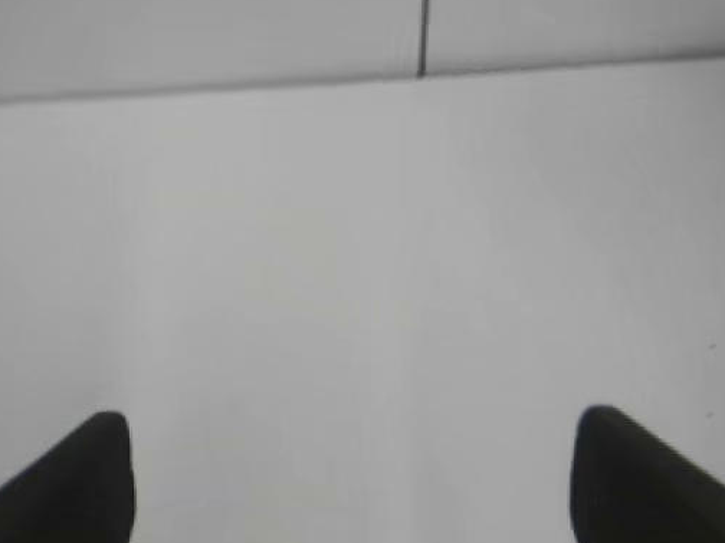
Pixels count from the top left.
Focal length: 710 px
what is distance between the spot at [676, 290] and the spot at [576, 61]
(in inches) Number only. 6
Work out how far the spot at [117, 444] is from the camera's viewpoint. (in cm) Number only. 11
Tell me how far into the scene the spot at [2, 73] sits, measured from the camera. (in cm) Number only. 43
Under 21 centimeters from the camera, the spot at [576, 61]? no
